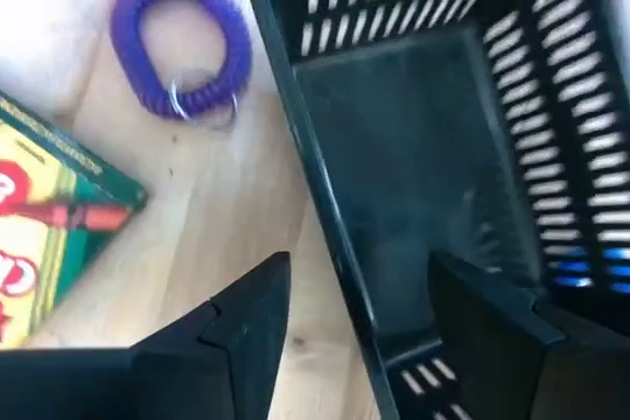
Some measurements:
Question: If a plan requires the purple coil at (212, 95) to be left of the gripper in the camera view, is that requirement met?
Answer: yes

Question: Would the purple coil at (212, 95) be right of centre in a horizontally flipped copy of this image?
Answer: yes

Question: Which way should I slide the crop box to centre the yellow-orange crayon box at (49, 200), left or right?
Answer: left

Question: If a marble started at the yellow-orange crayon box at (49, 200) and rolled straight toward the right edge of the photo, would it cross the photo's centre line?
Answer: yes

